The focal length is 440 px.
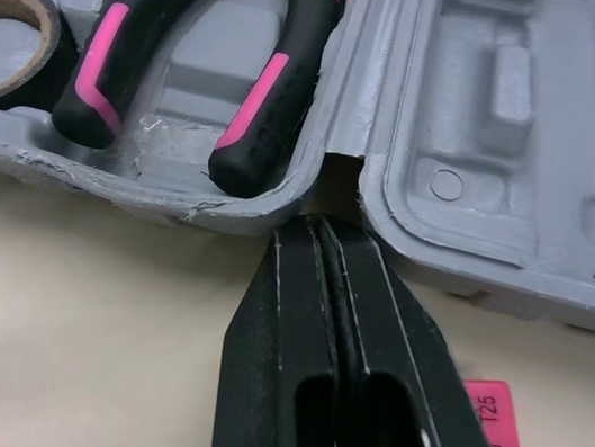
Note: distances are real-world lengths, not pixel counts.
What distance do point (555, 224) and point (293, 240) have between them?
6.5 cm

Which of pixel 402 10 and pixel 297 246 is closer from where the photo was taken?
pixel 297 246

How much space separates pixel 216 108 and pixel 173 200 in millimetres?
38

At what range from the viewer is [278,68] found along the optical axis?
0.096m

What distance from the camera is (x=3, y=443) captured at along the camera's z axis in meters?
0.096

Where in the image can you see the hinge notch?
(331, 164)

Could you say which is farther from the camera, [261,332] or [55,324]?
[55,324]

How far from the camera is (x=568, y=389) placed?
0.091 metres

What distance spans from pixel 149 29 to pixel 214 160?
0.041 m

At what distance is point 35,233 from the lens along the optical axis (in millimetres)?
110

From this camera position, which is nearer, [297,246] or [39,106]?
[297,246]

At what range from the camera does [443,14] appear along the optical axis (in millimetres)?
124

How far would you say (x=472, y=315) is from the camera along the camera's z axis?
0.099 metres

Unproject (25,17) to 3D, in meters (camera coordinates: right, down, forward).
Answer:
(-0.067, -0.051, 0.106)

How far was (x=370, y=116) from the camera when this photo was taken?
3.49 inches

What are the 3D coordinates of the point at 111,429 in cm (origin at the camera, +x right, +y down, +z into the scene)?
(-4.0, 4.4, 9.6)

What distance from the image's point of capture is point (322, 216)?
85 millimetres

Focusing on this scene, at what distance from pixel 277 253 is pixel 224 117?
0.050m
